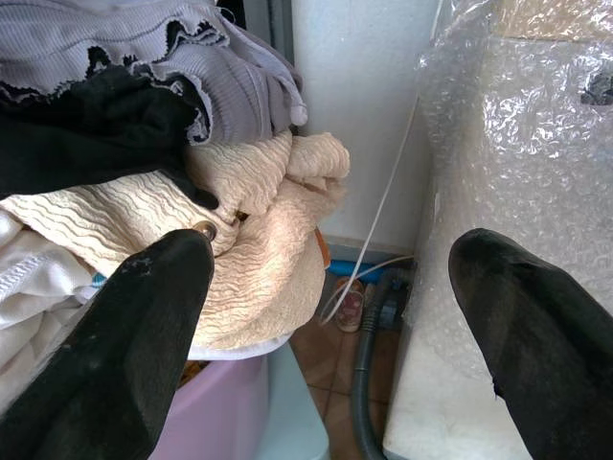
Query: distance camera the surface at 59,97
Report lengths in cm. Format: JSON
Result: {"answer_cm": 18.1}
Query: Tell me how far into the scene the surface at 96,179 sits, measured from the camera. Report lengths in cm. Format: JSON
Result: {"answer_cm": 16.8}
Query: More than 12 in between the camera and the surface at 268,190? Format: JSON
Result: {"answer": false}
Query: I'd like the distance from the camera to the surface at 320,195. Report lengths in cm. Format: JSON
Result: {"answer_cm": 28.6}
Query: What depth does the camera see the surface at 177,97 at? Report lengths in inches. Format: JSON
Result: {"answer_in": 7.3}
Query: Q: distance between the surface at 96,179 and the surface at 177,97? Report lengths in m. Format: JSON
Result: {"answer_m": 0.054}
